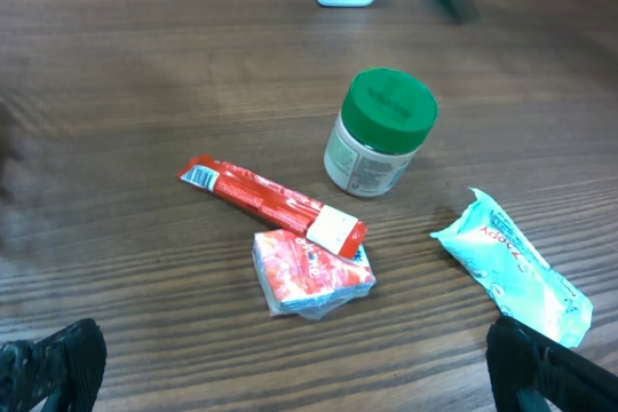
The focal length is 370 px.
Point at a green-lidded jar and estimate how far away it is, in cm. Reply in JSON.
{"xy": [389, 112], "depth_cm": 25.5}
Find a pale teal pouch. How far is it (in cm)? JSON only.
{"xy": [531, 292], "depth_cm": 27.1}
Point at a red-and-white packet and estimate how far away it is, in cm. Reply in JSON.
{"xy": [315, 221], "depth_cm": 25.1}
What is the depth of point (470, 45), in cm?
48.6
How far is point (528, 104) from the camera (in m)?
0.43
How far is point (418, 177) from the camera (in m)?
0.34
